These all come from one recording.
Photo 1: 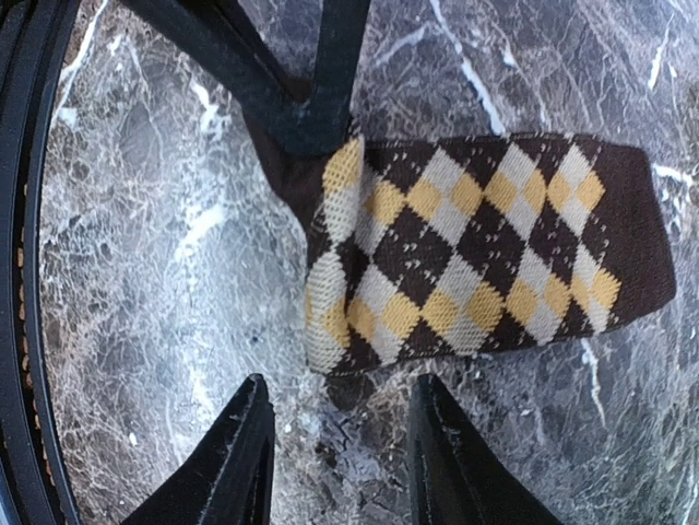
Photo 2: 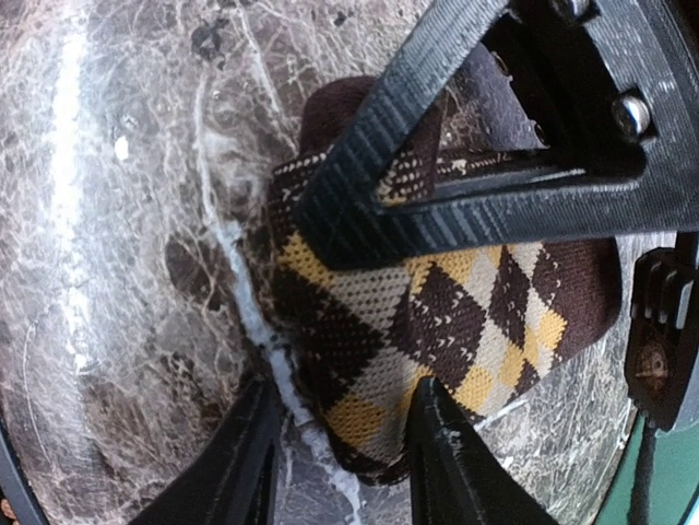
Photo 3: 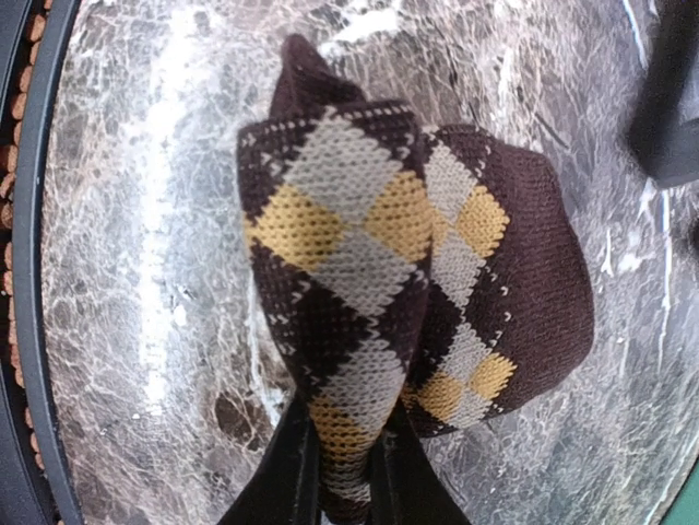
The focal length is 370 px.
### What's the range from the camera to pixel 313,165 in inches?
2.7 in

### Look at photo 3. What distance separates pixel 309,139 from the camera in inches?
2.7 in

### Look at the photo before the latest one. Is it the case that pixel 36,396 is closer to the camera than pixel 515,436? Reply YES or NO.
YES

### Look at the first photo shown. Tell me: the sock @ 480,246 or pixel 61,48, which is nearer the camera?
the sock @ 480,246

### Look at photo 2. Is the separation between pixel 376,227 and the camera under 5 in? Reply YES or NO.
YES

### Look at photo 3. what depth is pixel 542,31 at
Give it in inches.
4.6 in

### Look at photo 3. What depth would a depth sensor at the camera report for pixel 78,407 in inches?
3.6 in

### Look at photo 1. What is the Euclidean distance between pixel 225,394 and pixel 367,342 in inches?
2.3 in

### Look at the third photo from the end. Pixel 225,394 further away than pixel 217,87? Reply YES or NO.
NO

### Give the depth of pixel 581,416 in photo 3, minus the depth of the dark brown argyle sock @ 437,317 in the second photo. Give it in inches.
1.5 in

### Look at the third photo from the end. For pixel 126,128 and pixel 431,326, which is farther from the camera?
pixel 126,128

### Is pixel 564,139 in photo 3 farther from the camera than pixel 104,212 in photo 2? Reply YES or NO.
YES

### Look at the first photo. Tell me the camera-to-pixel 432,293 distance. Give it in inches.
5.5 in

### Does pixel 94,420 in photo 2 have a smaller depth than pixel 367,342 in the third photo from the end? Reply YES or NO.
YES

